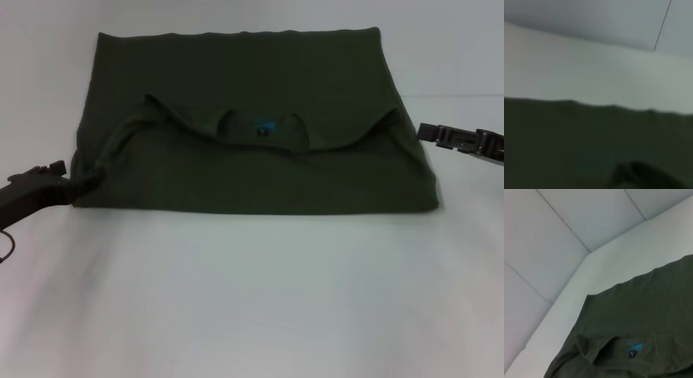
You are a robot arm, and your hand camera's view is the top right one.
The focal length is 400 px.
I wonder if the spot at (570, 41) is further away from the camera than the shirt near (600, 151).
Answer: yes
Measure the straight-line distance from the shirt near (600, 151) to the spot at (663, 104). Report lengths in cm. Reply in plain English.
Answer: The distance of the shirt near (600, 151) from the spot at (663, 104) is about 23.6 cm.
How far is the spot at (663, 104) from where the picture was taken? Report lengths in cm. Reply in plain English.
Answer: The distance from the camera to the spot at (663, 104) is 66.5 cm.
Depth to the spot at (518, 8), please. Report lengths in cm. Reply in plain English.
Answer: The estimated depth of the spot at (518, 8) from the camera is 89.6 cm.
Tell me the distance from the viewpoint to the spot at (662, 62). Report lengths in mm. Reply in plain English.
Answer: The spot at (662, 62) is at a depth of 952 mm.
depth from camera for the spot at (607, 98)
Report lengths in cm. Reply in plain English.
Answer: The spot at (607, 98) lies at roughly 62.2 cm from the camera.
